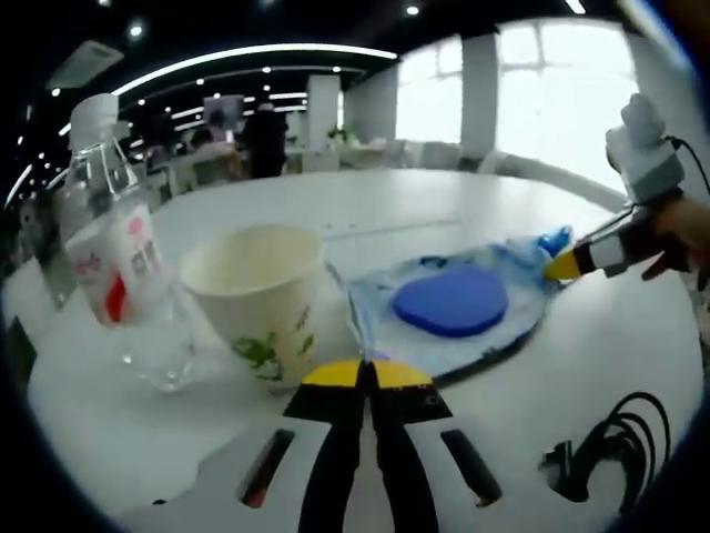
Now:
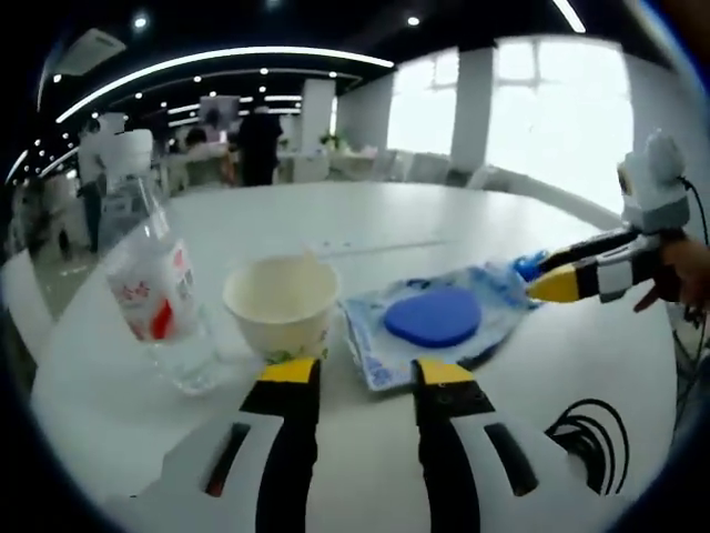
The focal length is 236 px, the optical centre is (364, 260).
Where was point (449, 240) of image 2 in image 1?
[465, 220]
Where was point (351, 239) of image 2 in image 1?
[356, 221]
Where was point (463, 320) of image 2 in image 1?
[487, 304]
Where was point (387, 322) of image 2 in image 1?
[397, 307]
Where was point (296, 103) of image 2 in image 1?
[302, 100]
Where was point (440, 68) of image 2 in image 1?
[444, 56]
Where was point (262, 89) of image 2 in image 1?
[266, 88]
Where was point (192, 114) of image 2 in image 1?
[198, 117]
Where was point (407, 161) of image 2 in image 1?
[417, 151]
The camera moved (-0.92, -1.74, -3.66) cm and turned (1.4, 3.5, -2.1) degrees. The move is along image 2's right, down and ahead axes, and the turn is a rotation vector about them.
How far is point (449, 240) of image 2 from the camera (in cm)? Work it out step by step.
Same point in image 1: (465, 220)
Lens distortion: too large to triangulate
Depth by eye ≈ 44.0 cm
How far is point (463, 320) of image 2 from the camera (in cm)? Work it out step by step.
Same point in image 1: (487, 304)
Lens distortion: too large to triangulate
Depth by eye ≈ 21.3 cm
